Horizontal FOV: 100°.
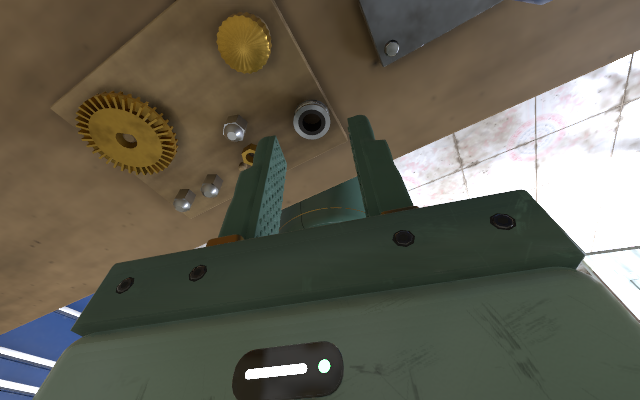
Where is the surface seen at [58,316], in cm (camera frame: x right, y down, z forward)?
(-139.2, 62.0, 142.9)

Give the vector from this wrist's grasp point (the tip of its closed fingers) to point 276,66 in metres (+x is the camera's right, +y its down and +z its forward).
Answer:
(-0.024, -0.049, 0.014)

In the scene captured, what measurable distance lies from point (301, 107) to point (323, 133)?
0.023m

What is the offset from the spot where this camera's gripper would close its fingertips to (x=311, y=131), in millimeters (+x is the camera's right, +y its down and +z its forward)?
(-3, -14, 30)

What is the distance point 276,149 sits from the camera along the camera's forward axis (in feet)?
0.461

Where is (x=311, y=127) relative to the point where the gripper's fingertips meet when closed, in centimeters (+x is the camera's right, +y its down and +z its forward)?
(-0.3, -1.7, 3.4)

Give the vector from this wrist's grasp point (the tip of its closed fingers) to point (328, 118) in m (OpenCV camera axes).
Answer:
(0.008, -0.020, 0.024)

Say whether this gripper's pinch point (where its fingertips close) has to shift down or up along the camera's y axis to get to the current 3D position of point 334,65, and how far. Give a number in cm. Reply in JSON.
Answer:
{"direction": "up", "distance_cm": 5.4}

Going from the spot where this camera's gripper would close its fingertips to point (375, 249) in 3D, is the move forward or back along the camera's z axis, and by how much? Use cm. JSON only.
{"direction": "back", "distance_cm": 9.0}

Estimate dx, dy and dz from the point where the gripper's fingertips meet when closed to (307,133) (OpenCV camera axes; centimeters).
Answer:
(-0.6, -1.2, 3.1)

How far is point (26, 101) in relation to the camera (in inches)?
7.07

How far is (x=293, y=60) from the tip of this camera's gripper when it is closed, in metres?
0.054

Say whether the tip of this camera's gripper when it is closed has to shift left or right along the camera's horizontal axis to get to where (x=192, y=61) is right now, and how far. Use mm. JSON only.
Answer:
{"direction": "left", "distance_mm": 73}

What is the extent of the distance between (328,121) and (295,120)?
0.021 m

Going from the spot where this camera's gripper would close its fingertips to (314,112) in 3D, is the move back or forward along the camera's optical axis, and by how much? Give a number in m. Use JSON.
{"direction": "forward", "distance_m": 0.021}

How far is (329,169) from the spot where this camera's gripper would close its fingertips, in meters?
0.076

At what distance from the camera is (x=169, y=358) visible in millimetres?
51

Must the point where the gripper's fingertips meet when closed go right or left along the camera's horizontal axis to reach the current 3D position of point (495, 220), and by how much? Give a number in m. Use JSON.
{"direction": "right", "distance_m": 0.040}

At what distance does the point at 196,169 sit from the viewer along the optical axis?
0.689ft

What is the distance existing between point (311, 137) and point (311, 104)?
2.3 cm
